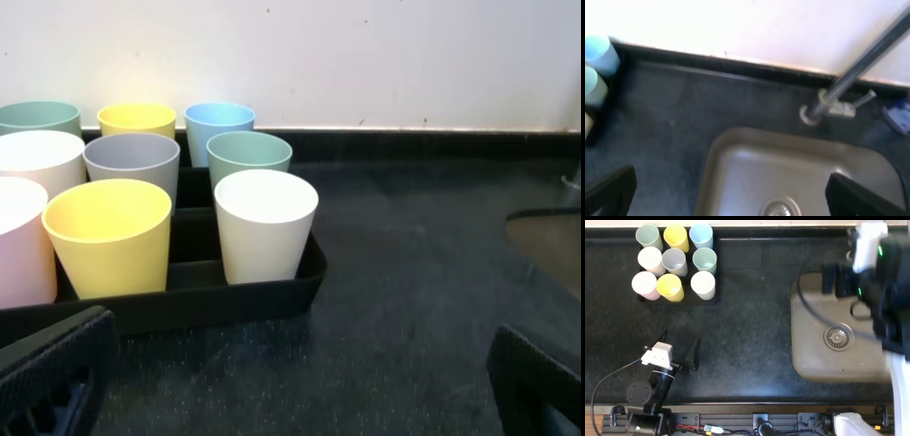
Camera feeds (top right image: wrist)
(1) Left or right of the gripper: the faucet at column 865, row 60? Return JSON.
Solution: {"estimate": "right"}
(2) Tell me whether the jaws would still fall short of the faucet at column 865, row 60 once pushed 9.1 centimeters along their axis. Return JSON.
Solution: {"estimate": true}
